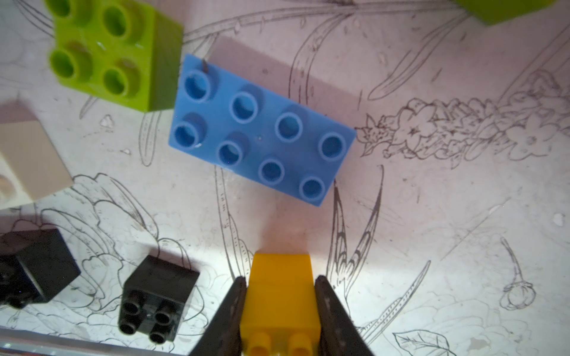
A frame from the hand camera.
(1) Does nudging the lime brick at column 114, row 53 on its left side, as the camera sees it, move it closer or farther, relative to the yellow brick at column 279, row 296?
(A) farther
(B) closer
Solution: B
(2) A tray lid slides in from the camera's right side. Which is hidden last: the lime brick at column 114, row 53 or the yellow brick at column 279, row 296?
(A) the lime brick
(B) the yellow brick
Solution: A
